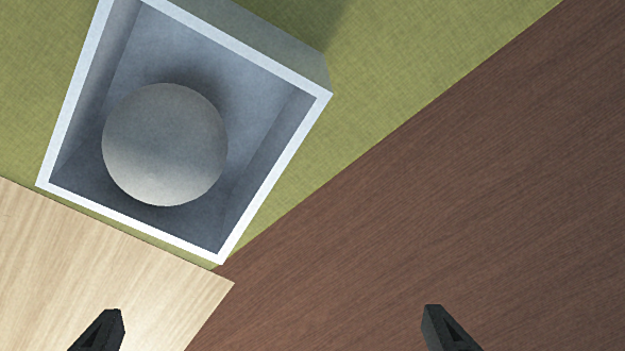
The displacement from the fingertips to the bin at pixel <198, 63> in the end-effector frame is 44 millimetres left, 28 millimetres up and 181 millimetres forward.
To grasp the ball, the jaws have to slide left.
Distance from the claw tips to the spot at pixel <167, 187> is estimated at 129 millimetres.
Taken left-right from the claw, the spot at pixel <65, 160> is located 118 millimetres left.
